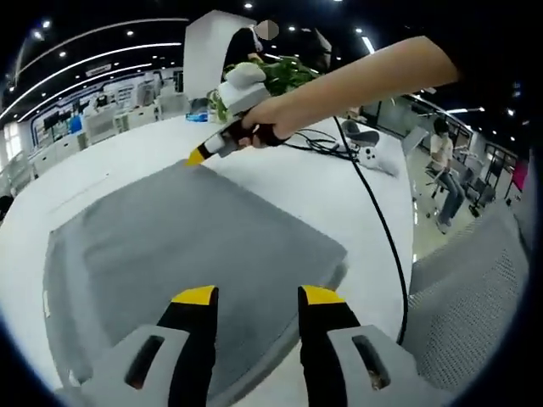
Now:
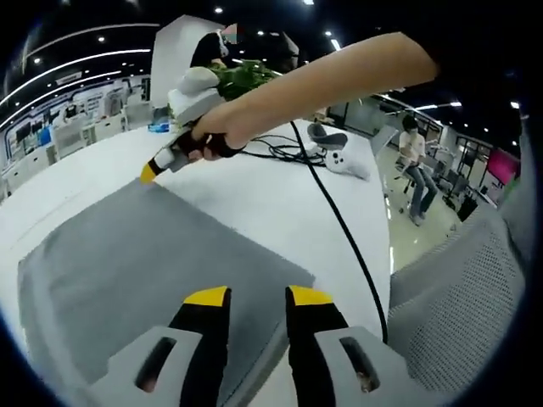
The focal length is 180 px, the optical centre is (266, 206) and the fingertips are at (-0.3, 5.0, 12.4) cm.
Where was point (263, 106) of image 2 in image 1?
[309, 101]
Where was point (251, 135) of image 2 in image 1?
[297, 127]
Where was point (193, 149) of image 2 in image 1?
[243, 137]
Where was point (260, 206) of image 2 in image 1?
[300, 191]
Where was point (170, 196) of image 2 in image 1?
[217, 177]
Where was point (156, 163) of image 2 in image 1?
[206, 148]
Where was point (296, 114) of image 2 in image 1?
[336, 109]
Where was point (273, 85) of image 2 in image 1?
[319, 82]
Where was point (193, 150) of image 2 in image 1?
[242, 137]
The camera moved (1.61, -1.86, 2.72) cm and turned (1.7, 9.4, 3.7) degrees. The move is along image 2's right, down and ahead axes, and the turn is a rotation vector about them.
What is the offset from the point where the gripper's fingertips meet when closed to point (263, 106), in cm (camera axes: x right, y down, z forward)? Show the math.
Match in image 1: (309, 101)
Lens distortion: too large to triangulate
Depth by eye: about 16.8 cm
Right of the camera: about -0.3 cm
Down from the camera: about -10.5 cm
Offset = (right, down, depth) - fingertips = (-0.3, -10.5, 16.8) - (-0.3, 5.0, 12.4) = (0.0, -15.5, 4.4) cm
Between the fingers? no
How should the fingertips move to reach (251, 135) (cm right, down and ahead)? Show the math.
Match in image 1: (297, 127)
Lens distortion: too large to triangulate
Depth by eye: about 20.1 cm
Right of the camera: about -1.7 cm
Down from the camera: about -8.5 cm
Offset = (right, down, depth) - fingertips = (-1.7, -8.5, 20.1) - (-0.3, 5.0, 12.4) = (-1.4, -13.5, 7.7) cm
Between the fingers? no
